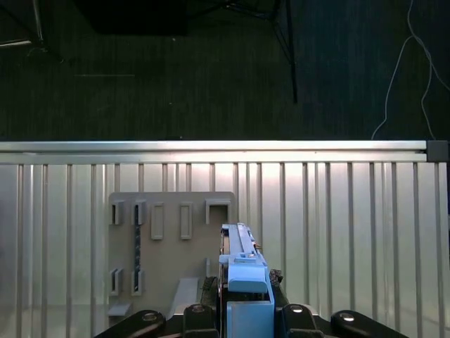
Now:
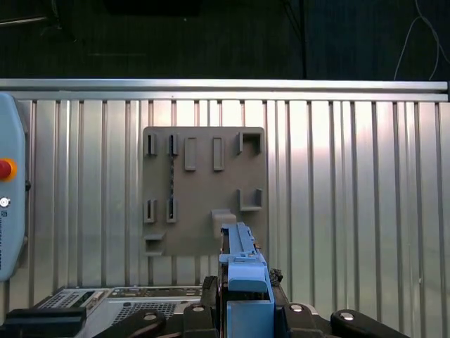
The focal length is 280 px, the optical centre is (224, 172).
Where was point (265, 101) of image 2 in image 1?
[236, 163]
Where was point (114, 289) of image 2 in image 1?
out of view
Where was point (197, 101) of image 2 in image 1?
[165, 164]
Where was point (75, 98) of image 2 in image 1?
[39, 162]
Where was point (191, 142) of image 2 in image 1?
[158, 210]
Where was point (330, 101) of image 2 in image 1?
[304, 163]
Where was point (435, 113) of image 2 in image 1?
[413, 171]
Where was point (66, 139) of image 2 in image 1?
[30, 203]
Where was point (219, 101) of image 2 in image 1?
[188, 163]
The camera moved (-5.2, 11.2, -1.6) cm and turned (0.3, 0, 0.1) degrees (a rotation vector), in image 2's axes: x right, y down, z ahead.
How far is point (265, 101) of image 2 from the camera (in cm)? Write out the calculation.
In image 1: (236, 163)
Lens distortion: small
With the camera's turn undone = (236, 163) rotated by (-0.3, 0, -0.1) degrees = (236, 164)
Shift in y = 164 − 101 = 63 px
Pixels from centre = 164 − 172 = -8 px
Depth = (focal length × move down − pixels from centre × move ahead) ÷ shift = (280 × 11.2 − (-8) × (-1.6)) ÷ 63 = (3136 − 12.8) ÷ 63 = 3123.2 ÷ 63 = 49.6 cm
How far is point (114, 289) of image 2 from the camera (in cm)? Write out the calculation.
In image 1: out of view, so can't triangulate
Estimated depth ≈ 44.6 cm
